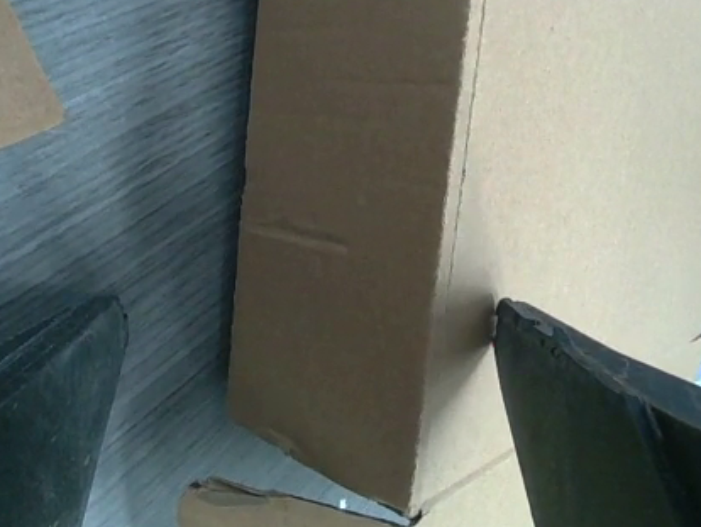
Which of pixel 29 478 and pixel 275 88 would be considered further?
pixel 275 88

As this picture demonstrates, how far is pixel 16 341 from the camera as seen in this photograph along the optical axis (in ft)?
0.35

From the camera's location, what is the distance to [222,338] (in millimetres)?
181

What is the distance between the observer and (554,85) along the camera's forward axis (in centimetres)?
15.7

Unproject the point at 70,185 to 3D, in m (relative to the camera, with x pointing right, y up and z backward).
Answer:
(-0.060, 0.017, -0.139)

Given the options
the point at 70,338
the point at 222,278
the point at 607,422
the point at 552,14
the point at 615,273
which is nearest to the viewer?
the point at 607,422

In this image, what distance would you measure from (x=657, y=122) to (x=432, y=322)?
0.14 metres

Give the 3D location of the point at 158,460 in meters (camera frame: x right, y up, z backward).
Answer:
(-0.050, -0.051, -0.173)

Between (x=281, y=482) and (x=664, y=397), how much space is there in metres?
0.15

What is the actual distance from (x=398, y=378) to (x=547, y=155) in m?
0.07

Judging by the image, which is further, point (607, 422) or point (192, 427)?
point (192, 427)

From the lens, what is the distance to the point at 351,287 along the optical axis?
14.3 centimetres

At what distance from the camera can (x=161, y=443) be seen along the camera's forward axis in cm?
17.2

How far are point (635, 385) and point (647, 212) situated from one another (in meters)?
0.16

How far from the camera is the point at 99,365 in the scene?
0.13m

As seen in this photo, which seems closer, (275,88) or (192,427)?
(275,88)

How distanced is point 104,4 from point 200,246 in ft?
0.20

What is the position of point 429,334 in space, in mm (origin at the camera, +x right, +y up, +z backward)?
(15, -14, -134)

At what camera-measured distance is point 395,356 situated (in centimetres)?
13.9

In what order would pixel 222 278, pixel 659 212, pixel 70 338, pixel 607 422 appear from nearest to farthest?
1. pixel 607 422
2. pixel 70 338
3. pixel 222 278
4. pixel 659 212

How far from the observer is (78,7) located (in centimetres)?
13.2

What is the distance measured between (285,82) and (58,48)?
0.159 ft

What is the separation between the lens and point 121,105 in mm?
143
